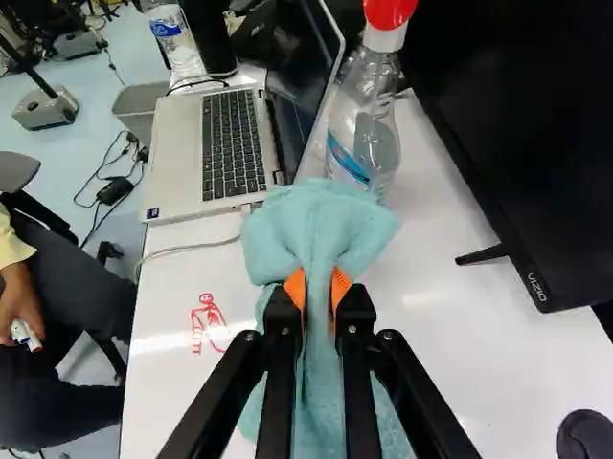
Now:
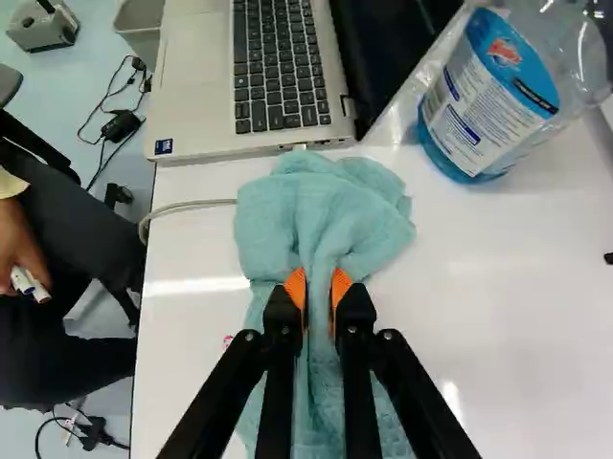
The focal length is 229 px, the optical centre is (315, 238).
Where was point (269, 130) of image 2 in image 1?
[225, 197]
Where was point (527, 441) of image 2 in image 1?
hidden
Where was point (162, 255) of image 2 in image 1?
[149, 287]
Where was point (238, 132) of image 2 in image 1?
[204, 200]
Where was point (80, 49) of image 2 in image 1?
[79, 126]
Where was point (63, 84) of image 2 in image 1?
[62, 157]
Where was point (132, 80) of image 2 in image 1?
[126, 151]
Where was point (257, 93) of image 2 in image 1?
[217, 173]
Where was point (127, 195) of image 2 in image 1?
[118, 251]
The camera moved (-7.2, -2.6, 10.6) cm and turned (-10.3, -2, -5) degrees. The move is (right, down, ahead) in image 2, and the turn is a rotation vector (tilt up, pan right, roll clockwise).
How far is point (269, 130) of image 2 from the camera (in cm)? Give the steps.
Same point in image 1: (225, 197)
Lens distortion: small
Without the rotation = (225, 197) rotated by (10.3, 2, 5) degrees = (235, 146)
Disparity in x = 235 − 269 = -34 px
Pixels from centre = 235 − 315 = -80 px
Depth = (focal length × move right − pixels from centre × move ahead) ÷ disparity = (229 × (-7.2) − (-80) × 10.6) ÷ (-34) = (-1648.8 − (-848)) ÷ (-34) = -800.8 ÷ (-34) = 23.6 cm
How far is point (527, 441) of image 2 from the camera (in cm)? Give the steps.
Same point in image 1: hidden, so can't triangulate
Estimated depth ≈ 17.5 cm
